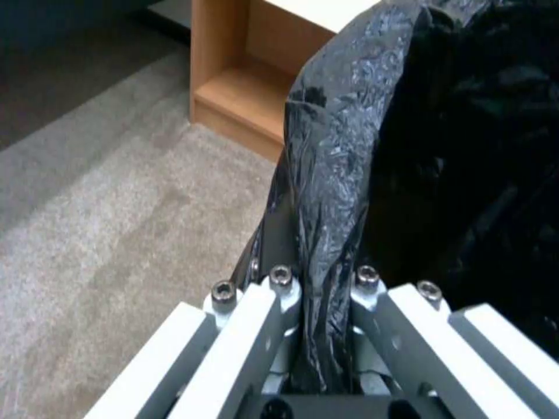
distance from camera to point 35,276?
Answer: 42.5 cm.
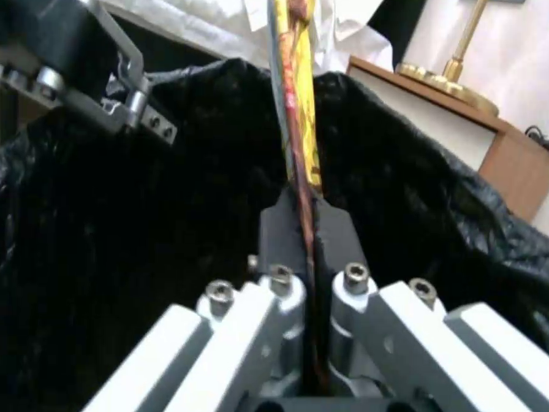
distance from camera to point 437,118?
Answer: 58.5 cm.
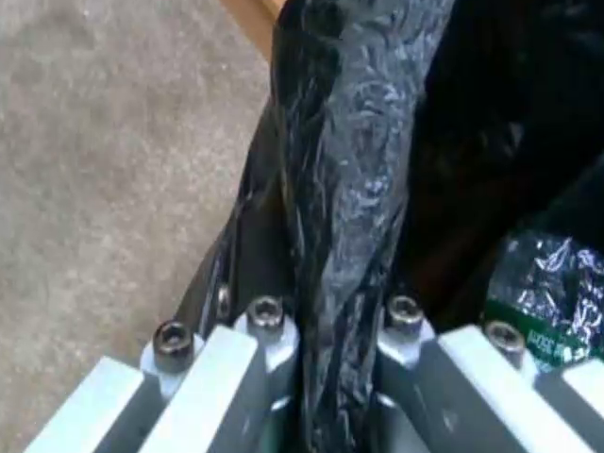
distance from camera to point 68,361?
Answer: 35.9 cm.
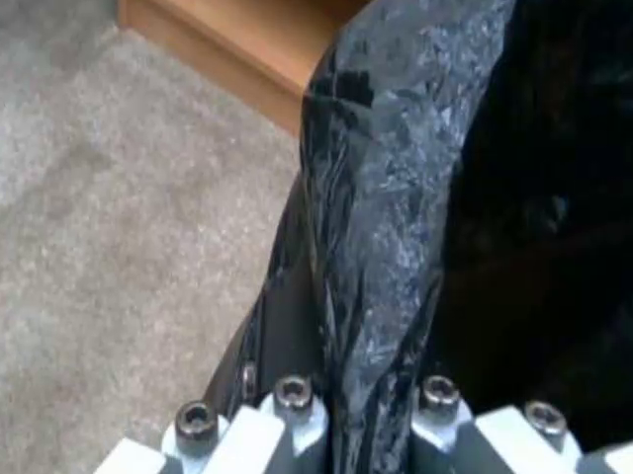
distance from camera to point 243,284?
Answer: 54.0 cm.
